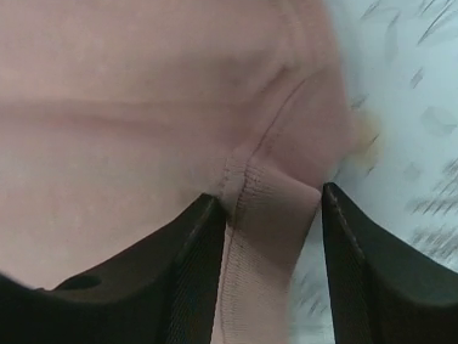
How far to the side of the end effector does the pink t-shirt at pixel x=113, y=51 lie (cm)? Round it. left: 5
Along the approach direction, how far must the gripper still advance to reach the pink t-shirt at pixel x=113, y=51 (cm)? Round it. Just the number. 3
